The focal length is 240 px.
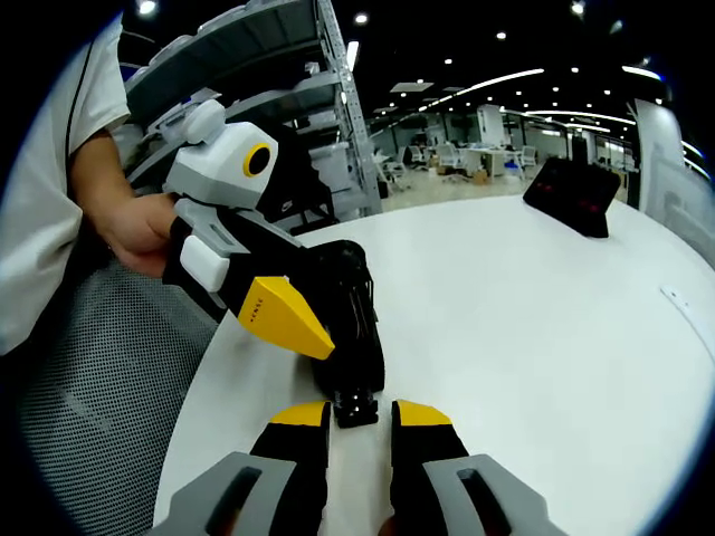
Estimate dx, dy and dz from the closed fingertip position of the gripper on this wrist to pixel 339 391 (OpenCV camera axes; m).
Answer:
(-0.018, 0.008, 0.015)

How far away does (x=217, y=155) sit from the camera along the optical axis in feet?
0.36

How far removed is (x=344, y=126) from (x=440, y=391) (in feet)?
5.22

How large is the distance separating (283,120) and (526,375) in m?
1.50

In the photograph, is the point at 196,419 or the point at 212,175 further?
the point at 196,419

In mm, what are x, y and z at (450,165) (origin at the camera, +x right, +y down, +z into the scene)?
(1930, -2512, 4387)

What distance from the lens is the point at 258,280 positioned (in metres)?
0.10

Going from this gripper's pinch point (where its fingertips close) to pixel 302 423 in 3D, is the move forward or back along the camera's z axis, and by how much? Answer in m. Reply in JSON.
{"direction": "back", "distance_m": 0.043}

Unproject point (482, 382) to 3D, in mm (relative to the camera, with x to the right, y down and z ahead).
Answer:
(82, 68, 136)

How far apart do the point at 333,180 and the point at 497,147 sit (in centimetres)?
501.7

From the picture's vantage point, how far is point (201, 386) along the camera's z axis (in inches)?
6.97

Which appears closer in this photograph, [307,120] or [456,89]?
[307,120]

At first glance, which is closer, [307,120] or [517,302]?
[517,302]

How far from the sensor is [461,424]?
0.379 feet

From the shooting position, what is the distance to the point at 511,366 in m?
0.14

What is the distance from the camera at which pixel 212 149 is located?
0.356 feet

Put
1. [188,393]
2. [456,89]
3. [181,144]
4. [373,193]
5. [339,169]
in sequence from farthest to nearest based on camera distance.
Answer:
[456,89] → [339,169] → [373,193] → [188,393] → [181,144]

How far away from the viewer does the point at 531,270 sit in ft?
0.73

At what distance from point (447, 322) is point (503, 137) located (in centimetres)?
623.9

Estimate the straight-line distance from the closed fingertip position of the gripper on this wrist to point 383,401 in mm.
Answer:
29

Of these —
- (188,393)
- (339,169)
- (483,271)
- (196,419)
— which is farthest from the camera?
(339,169)

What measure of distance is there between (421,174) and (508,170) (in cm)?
194.0

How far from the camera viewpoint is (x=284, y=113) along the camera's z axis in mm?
926

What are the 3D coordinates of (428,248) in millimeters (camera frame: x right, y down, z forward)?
(95, -48, 321)

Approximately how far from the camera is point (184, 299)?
239 mm

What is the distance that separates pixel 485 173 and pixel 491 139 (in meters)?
1.70

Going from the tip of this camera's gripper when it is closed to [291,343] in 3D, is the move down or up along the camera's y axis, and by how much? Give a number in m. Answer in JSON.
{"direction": "up", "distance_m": 0.031}
